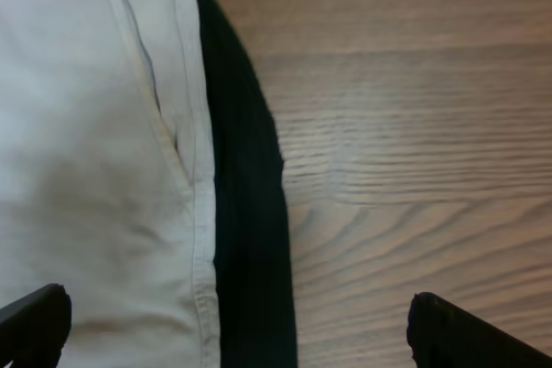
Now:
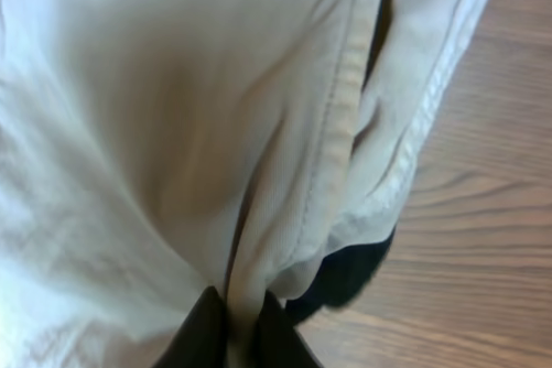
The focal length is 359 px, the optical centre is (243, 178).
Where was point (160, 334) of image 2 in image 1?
out of view
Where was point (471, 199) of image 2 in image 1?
[431, 234]
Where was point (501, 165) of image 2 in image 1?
[451, 187]
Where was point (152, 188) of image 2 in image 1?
hidden
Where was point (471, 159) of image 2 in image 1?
[415, 187]
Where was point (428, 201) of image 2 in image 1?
[383, 248]
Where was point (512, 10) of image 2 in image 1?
[403, 21]
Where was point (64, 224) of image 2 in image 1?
out of view
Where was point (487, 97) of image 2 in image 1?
[409, 115]
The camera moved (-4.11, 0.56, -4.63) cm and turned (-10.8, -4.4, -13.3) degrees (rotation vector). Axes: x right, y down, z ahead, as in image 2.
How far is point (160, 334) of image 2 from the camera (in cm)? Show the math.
Same point in image 1: out of view, so can't triangulate
Estimated depth: about 27.6 cm
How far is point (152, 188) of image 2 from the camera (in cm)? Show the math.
Same point in image 1: hidden, so can't triangulate
Estimated depth: about 26.3 cm
